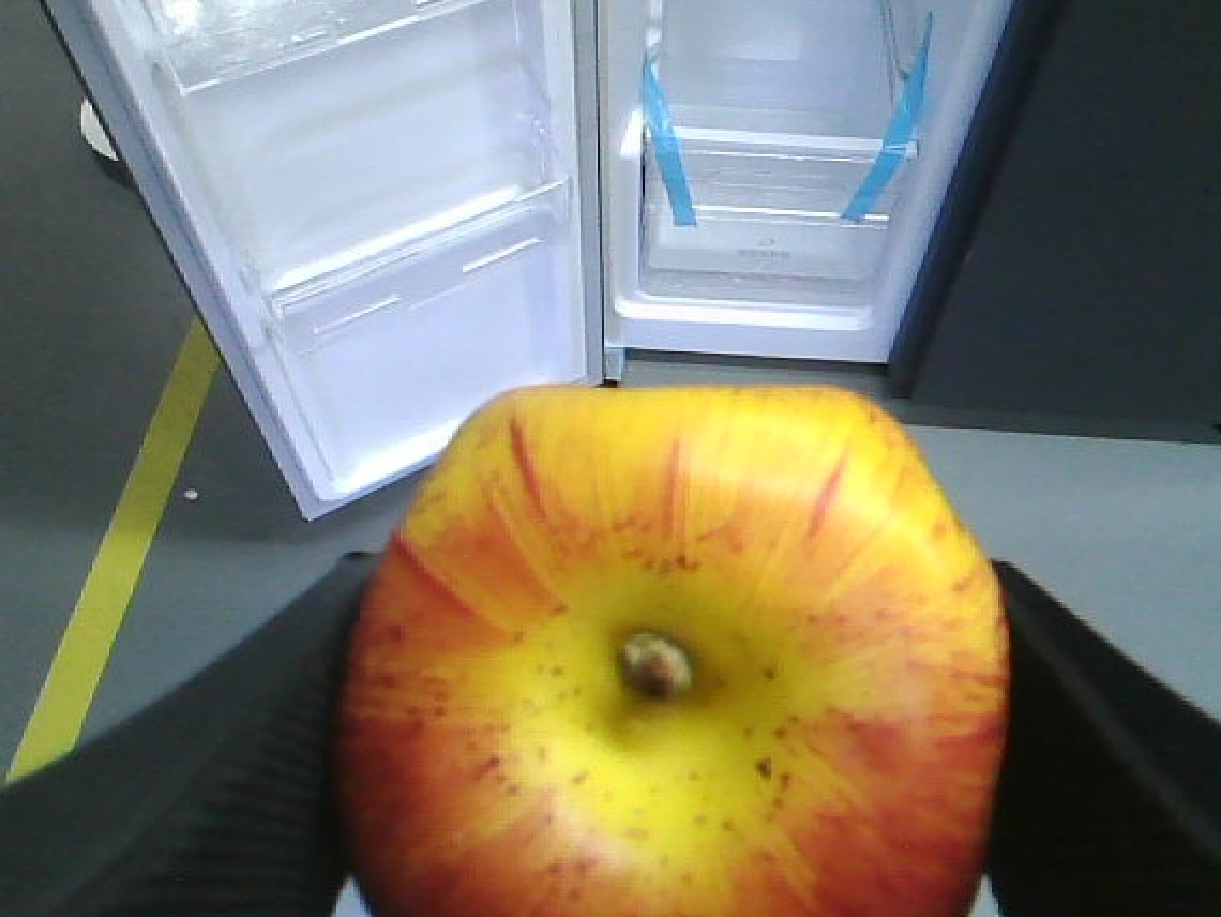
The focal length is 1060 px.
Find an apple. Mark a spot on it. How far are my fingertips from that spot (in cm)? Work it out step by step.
Where the fingertips would meet: pixel (681, 630), depth ~ 12.0 cm
Apple: pixel (675, 620), depth ~ 8.6 cm
Ahead = object depth - fingertip depth = 8.6 - 12.0 = -3.4 cm
Right of the fingertips ~ 0.0 cm
Down from the fingertips ~ -0.9 cm
Distance = sqrt(ahead**2 + right**2 + down**2) = sqrt((-3.4)**2 + 0.0**2 + (-0.9)**2) = 3.5 cm
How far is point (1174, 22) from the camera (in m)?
0.848
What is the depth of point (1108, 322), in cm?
114.9
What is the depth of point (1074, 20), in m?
0.858
